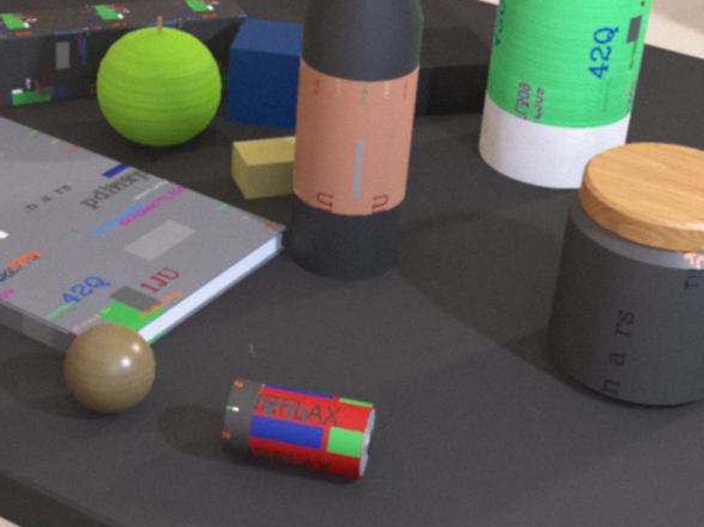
Judging from the image, how far is the ball located at [110, 368] from the battery located at [298, 428]? Use a full sentence. The ball located at [110, 368] and the battery located at [298, 428] sit about 0.09 m from each other.
Identify whichever of the ball located at [110, 368] and the box located at [76, 45] lies farther from the camera. Use a full sentence. When the ball located at [110, 368] and the box located at [76, 45] are compared by camera distance, the farther is the box.
I'd like the distance from the camera to the battery located at [298, 428]. Use a full sentence. The depth of the battery located at [298, 428] is 0.63 m.
Where along the depth axis is the block located at [263, 167], counting from the camera? Use a full sentence. In camera coordinates, the block located at [263, 167] has a depth of 0.84 m.
